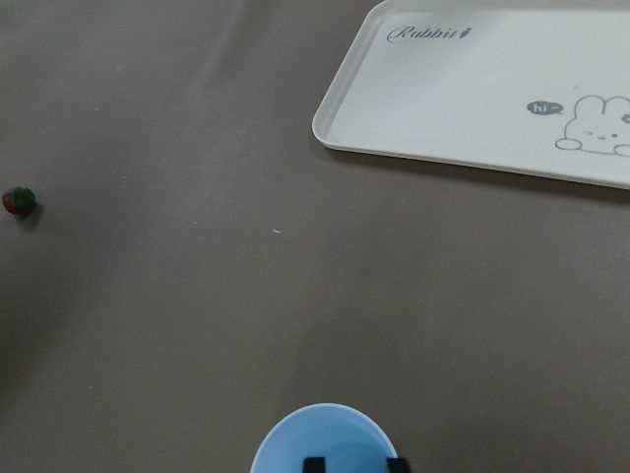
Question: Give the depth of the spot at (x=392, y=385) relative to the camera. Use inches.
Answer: 12.3

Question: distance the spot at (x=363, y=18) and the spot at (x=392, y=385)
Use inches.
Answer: 16.6

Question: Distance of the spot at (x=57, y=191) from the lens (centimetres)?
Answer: 53.0

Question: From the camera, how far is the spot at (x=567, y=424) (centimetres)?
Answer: 27.3

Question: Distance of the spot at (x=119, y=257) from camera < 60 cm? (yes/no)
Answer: yes

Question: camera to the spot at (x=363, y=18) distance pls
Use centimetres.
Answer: 53.5

